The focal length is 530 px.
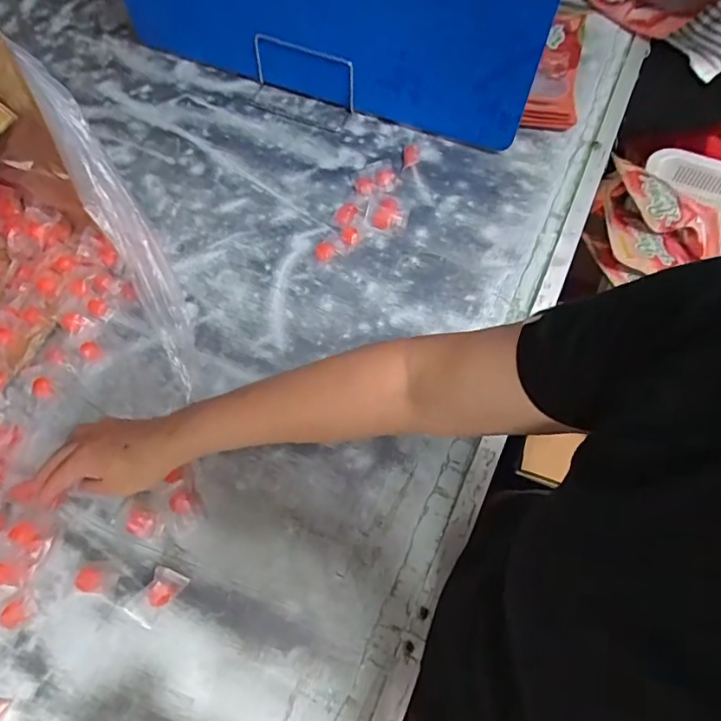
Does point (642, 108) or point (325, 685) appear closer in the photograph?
point (325, 685)

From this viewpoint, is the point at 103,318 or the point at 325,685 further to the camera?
the point at 103,318

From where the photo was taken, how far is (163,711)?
1.517 feet

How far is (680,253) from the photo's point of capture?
0.733 meters

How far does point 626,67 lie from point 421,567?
809 mm

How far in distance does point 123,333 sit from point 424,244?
0.377m

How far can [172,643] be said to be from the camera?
48.2 cm

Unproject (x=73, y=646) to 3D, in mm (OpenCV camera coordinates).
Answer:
(-261, 261, 481)

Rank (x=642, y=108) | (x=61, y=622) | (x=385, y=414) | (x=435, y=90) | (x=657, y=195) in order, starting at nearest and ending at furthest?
(x=385, y=414) < (x=61, y=622) < (x=435, y=90) < (x=657, y=195) < (x=642, y=108)

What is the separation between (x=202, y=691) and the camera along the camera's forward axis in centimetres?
46.8

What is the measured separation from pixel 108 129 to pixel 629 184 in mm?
749

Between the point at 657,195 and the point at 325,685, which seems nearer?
the point at 325,685

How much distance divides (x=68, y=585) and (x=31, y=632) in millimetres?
47

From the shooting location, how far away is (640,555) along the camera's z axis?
259mm

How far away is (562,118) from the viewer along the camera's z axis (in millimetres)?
751

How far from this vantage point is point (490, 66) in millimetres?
629

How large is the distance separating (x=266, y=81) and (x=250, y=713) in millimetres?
810

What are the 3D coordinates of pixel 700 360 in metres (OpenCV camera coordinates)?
(0.156, 0.000, 0.242)

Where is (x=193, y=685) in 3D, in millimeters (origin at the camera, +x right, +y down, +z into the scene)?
(-148, 289, 470)

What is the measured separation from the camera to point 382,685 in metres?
0.469

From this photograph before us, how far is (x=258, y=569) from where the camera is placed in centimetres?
51.0

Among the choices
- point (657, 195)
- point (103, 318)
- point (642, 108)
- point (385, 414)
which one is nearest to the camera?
point (385, 414)

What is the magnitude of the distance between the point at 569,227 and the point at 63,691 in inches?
29.26
